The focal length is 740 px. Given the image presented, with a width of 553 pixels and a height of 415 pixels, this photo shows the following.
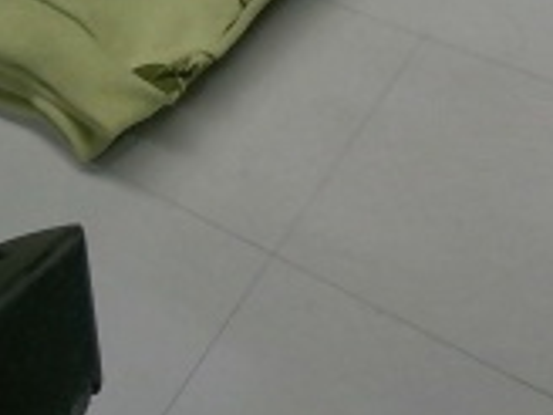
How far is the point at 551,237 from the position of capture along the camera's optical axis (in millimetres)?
201

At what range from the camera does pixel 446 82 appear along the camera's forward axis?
23.5 cm

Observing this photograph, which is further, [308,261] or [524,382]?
[308,261]

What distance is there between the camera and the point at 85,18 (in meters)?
0.24

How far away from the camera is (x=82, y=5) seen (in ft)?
0.80

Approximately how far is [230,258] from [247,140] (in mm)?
42

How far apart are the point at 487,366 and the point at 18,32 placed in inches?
6.79

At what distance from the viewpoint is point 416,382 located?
0.624 feet

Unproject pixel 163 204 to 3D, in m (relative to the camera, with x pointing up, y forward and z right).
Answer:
(0.001, 0.235, -0.034)

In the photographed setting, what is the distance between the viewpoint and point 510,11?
0.24m

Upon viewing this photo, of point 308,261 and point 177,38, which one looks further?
point 177,38

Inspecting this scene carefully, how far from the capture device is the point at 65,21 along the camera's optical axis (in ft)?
0.78

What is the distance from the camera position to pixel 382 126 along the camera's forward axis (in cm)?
23.2

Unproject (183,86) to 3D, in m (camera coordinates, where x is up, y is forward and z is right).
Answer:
(0.038, 0.235, -0.028)

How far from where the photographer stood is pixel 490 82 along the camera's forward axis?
23.1 cm

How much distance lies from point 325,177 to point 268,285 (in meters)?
0.04

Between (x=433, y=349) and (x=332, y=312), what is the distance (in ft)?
0.10

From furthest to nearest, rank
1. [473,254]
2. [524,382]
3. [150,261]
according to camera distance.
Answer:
[150,261] > [473,254] > [524,382]

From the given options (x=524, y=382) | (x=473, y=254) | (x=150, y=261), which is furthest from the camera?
(x=150, y=261)

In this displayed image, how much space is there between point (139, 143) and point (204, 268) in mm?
53

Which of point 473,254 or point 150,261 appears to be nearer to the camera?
point 473,254

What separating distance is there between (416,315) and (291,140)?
7.2 centimetres

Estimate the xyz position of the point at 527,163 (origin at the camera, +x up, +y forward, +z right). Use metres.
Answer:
(0.013, 0.214, 0.076)
